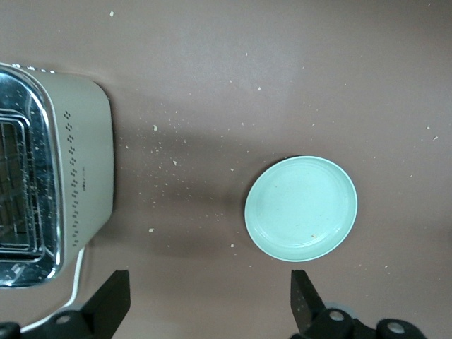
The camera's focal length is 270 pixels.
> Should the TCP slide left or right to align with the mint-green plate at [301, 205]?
right
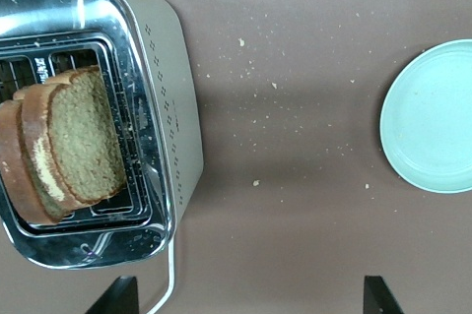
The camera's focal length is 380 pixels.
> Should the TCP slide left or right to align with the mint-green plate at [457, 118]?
right
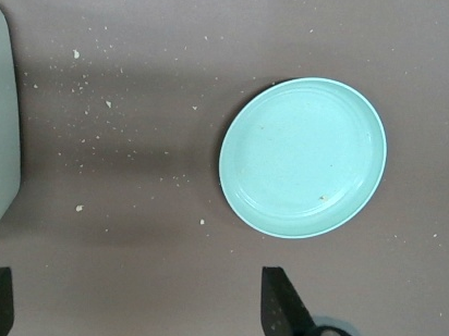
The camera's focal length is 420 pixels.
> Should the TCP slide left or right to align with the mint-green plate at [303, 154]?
right
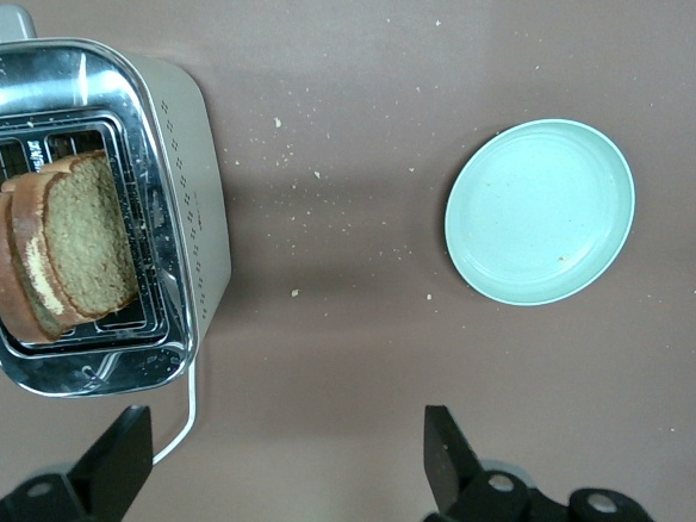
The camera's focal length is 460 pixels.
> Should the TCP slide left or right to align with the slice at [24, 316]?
left
